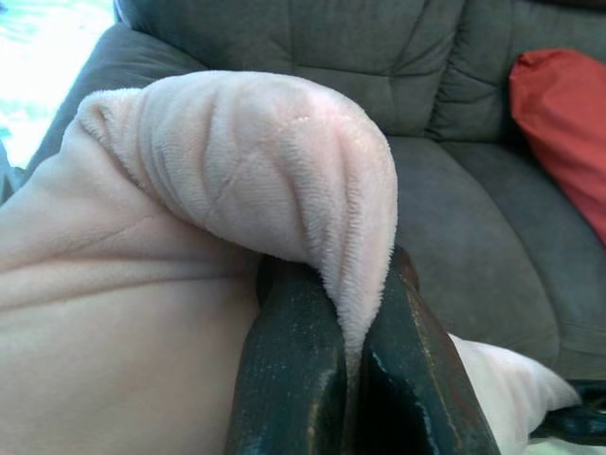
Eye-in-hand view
**Question:** The spot at pixel x=428, y=206 is how far from the camera? A rough figure will do.
**Answer:** I'd estimate 0.65 m.

**Question:** hey which is further back, the spot at pixel x=341, y=378 or the spot at pixel x=367, y=88
**Answer:** The spot at pixel x=367, y=88 sits farther back.

**Question:** Let me know the depth of the spot at pixel x=290, y=276. A rough figure will do.
**Answer:** The spot at pixel x=290, y=276 sits about 0.07 m away.

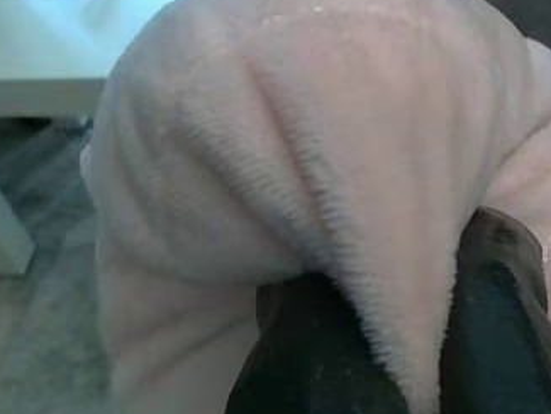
**Question:** The spot at pixel x=200, y=240 is how far from the camera? A rough figure will do.
**Answer:** I'd estimate 0.08 m.

**Question:** hey which is further back, the spot at pixel x=207, y=92 or the spot at pixel x=112, y=233
**Answer:** The spot at pixel x=112, y=233 sits farther back.

**Question:** Let me know the depth of the spot at pixel x=384, y=14. A rough figure will do.
**Answer:** The spot at pixel x=384, y=14 sits about 0.07 m away.

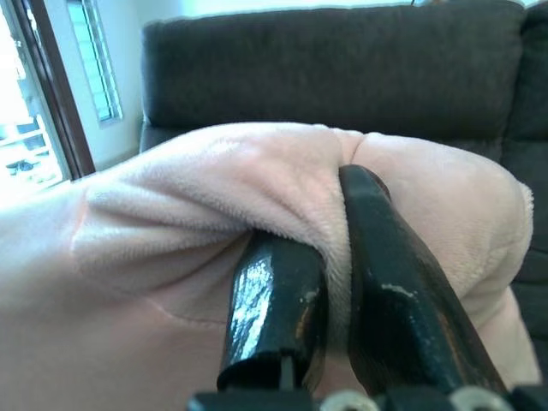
**Question:** The spot at pixel x=192, y=224 is how far from the camera? A rough figure will do.
**Answer:** I'd estimate 0.07 m.

**Question:** hey which is further back, the spot at pixel x=247, y=68 or the spot at pixel x=149, y=122
**Answer:** The spot at pixel x=149, y=122 sits farther back.

**Question:** Let me know the depth of the spot at pixel x=188, y=312. A rough figure will do.
**Answer:** The spot at pixel x=188, y=312 sits about 0.08 m away.

